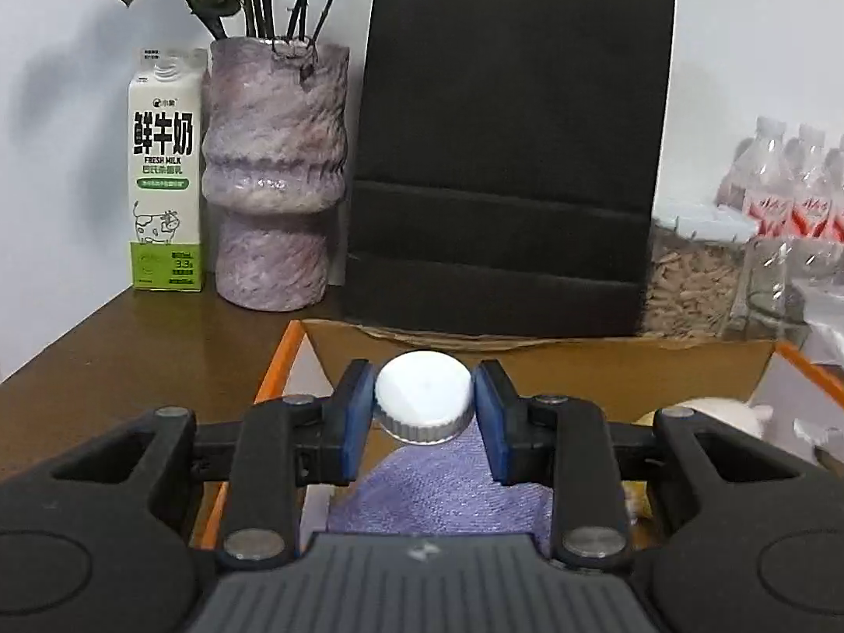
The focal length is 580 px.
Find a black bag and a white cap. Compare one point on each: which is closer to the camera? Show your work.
Black bag: at (509, 155), depth ≈ 47.6 cm
White cap: at (424, 400), depth ≈ 14.2 cm
Depths: 14.2 < 47.6
Closer to the camera: white cap
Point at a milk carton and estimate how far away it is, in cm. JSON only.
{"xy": [167, 194], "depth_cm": 51.3}
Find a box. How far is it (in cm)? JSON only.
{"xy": [276, 372], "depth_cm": 27.2}
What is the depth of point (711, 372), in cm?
35.7
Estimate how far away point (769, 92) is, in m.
0.552
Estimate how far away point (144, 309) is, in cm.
49.1
